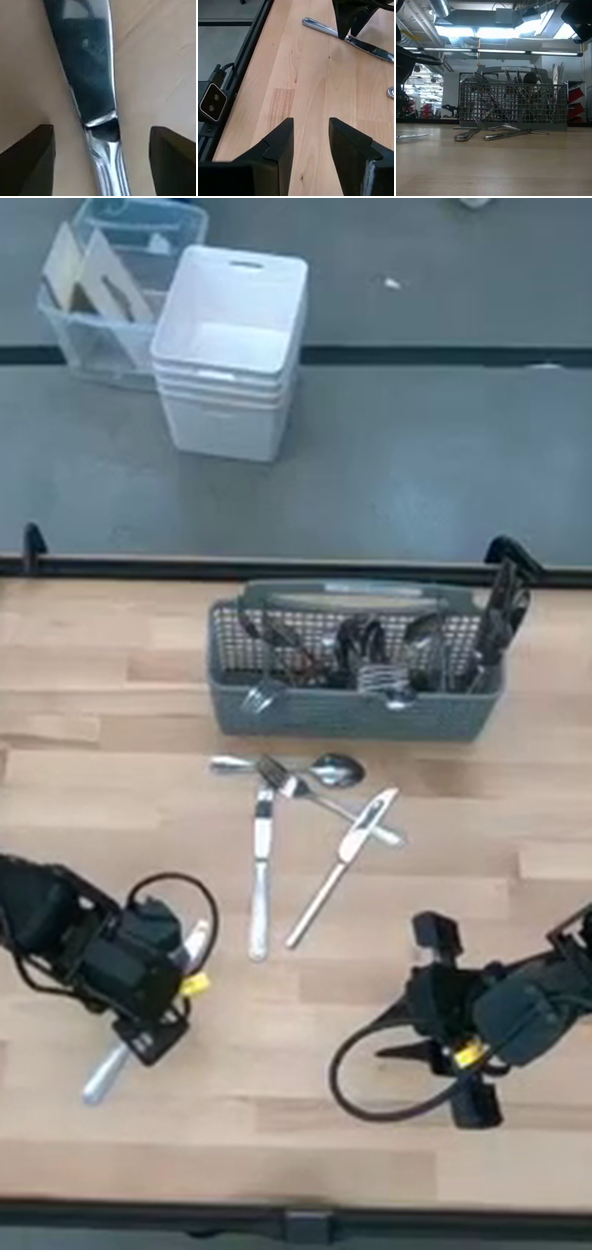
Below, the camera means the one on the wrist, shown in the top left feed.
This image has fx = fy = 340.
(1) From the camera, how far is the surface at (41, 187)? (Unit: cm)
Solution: 8.7 centimetres.
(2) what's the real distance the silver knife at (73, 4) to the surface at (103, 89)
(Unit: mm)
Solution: 26 millimetres.
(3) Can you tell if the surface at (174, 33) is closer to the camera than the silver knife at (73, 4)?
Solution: No.
